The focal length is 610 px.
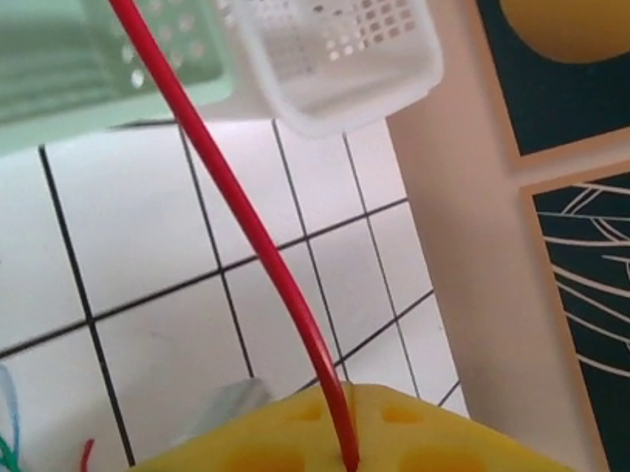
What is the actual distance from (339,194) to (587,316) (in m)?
0.30

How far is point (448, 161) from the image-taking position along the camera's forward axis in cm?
66.9

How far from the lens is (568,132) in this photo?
0.60 metres

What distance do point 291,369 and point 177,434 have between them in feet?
0.36

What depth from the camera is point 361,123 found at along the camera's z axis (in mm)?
374

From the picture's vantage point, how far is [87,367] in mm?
314

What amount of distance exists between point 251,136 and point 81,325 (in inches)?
7.57

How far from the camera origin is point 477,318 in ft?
2.26

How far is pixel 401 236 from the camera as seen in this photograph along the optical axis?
0.61 m

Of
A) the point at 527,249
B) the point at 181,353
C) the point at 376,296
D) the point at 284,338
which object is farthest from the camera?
the point at 527,249

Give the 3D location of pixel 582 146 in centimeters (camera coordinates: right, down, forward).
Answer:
(26.7, -8.9, 59.2)

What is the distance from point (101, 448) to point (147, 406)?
0.03 metres

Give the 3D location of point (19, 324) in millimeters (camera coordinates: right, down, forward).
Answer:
(-135, 40, 290)

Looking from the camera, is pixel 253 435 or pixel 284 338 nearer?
pixel 253 435

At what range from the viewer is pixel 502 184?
643 millimetres

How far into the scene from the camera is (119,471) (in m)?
0.32

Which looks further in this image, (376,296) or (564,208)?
(564,208)

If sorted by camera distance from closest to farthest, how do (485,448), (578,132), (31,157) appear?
(485,448) → (31,157) → (578,132)

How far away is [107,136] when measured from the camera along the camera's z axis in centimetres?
34.8

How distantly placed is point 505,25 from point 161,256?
43.9 centimetres

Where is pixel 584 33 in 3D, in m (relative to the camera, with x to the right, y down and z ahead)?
(0.262, -0.197, 0.569)

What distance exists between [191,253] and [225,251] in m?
0.03

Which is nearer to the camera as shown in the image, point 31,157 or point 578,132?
point 31,157
